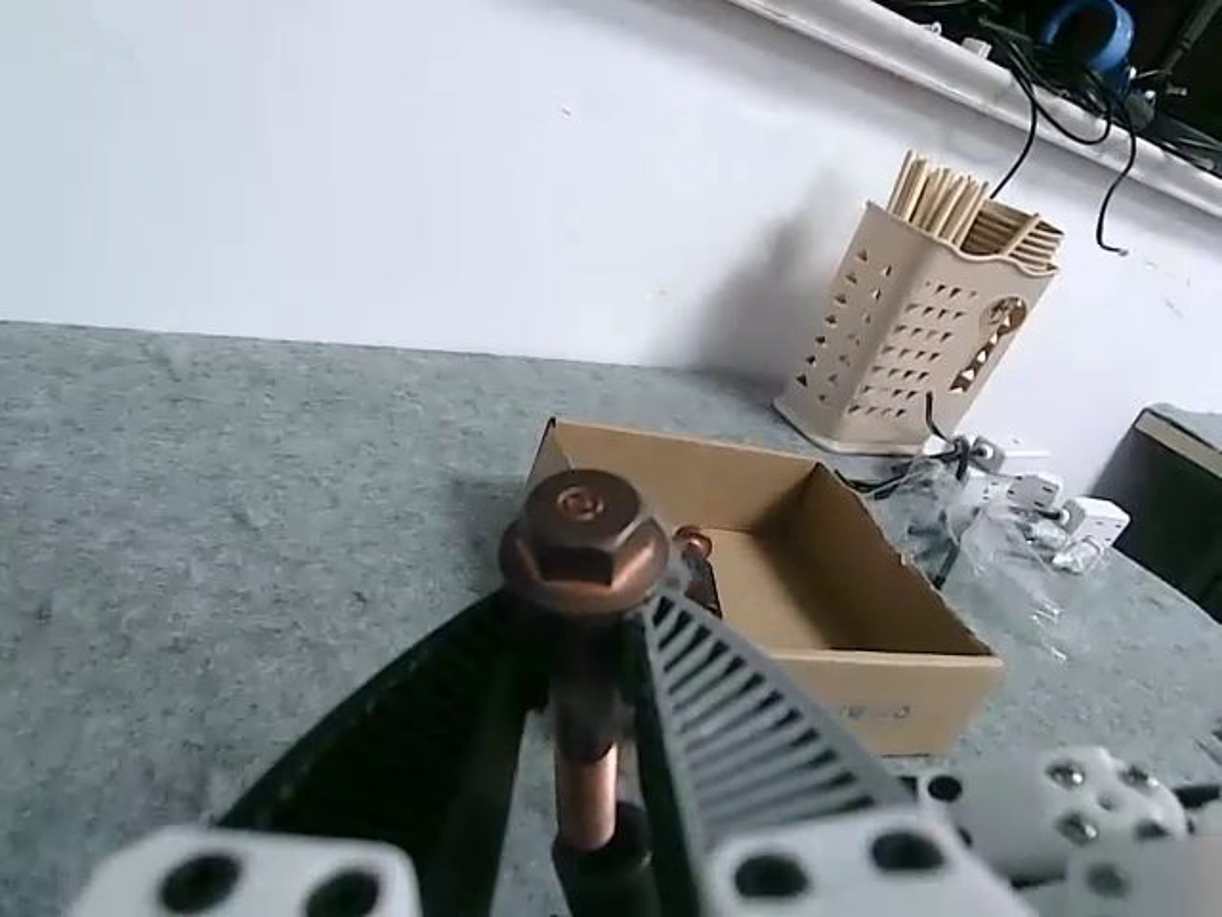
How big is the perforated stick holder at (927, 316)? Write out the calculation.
Physical size ≈ 15.7 cm
Edge pixels: (861, 452), (958, 248)
Apparent size = √((958 − 861)² + (452 − 248)²) = 226 px
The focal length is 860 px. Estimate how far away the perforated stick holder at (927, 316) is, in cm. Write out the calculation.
Depth = focal length × physical size / apparent size = 860 × 15.7 / 226 = 59.7 cm
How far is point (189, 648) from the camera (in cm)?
27.0
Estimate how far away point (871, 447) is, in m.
0.641
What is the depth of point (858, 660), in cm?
29.8
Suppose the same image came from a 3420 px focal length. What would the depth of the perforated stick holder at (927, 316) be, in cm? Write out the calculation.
Depth = focal length × physical size / apparent size = 3420 × 15.7 / 226 = 237.6 cm
